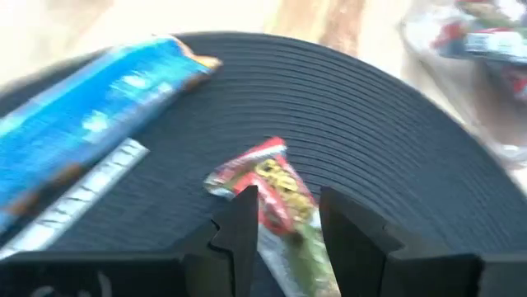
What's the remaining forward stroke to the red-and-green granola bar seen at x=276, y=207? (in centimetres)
0.8 centimetres.

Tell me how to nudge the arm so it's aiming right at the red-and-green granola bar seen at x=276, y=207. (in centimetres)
Left 0.5 centimetres, then down 1.0 centimetres.

